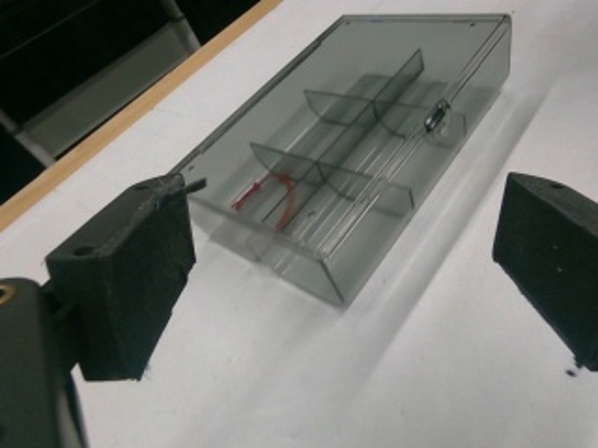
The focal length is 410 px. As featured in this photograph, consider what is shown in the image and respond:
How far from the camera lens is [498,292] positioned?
17.1cm

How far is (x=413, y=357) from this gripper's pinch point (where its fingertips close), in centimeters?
9.2

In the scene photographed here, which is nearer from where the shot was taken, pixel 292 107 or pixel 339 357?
pixel 339 357

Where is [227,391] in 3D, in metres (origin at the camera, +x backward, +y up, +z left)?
(-0.188, -0.077, 0.033)

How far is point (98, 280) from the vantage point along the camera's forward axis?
0.069 metres

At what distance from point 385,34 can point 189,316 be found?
0.742 feet

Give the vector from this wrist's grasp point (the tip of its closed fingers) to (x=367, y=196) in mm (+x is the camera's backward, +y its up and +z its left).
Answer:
(-65, 7, -18)

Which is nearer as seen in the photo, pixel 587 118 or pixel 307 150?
pixel 587 118

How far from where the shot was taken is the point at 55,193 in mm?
376

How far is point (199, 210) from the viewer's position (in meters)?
0.221

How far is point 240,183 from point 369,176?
0.090 meters

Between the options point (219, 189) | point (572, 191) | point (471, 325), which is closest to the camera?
point (572, 191)

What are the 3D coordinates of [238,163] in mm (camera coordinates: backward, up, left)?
(-266, 39, 39)

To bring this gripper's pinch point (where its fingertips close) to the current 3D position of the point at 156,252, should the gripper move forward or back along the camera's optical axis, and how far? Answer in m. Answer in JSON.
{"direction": "back", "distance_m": 0.021}

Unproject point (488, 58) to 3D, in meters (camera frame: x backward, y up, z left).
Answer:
(-0.213, 0.090, -0.103)

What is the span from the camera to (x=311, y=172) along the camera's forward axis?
0.759ft

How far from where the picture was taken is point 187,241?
4.07 inches

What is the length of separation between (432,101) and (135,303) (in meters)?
0.248

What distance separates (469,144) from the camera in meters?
0.235

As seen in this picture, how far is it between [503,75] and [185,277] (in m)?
0.232

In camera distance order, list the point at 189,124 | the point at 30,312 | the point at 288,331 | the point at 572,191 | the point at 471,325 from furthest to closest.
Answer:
1. the point at 189,124
2. the point at 288,331
3. the point at 471,325
4. the point at 572,191
5. the point at 30,312

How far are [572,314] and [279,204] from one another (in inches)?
7.64

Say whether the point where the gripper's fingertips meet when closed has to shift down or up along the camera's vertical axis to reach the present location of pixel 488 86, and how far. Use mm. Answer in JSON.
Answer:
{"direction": "up", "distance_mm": 75}

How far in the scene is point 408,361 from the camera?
0.546 feet

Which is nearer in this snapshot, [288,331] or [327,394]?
[327,394]

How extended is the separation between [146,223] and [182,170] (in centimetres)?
16.2

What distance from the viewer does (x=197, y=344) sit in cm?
21.1
